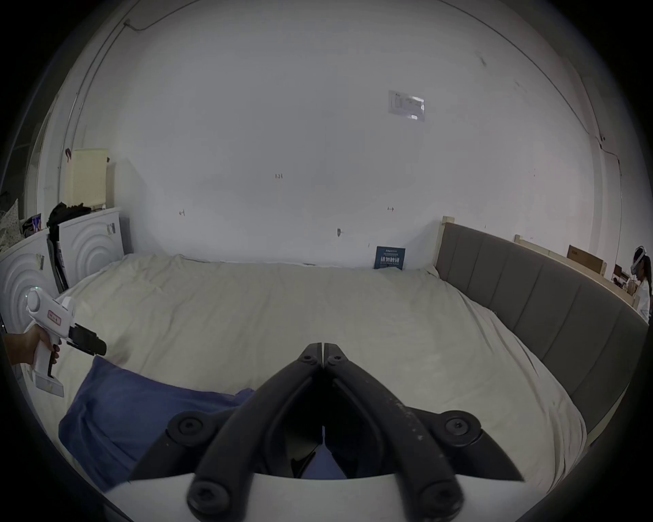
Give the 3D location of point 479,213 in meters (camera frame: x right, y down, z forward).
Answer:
(1.024, -0.320, 1.007)

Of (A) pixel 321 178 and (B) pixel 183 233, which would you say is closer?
(A) pixel 321 178

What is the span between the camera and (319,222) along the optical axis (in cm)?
102.2

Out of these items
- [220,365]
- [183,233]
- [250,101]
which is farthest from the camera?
[183,233]

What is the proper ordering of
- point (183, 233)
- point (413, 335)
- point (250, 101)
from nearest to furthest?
point (413, 335) → point (250, 101) → point (183, 233)

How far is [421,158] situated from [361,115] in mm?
412

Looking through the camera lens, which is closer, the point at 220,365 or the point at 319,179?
the point at 220,365

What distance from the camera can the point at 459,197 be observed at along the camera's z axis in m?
0.977

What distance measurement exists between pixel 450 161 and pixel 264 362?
1.321 m

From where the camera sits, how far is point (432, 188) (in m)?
0.965

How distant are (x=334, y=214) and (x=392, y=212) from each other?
12.87 inches

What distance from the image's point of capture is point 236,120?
0.818 metres

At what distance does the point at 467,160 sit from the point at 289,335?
1.357 metres

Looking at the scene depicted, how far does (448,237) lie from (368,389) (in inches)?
41.76

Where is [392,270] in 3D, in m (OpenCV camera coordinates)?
(0.362, 0.048, 1.020)

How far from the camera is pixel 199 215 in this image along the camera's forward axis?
0.983m

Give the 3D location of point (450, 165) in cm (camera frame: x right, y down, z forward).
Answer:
(74.6, -58.0, 91.6)

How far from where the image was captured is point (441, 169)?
92.7 cm

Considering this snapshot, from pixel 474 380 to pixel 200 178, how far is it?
1467 mm

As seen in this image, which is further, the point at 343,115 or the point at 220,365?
the point at 343,115

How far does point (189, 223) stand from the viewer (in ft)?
3.263

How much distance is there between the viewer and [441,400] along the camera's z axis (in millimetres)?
287

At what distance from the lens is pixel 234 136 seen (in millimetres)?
851
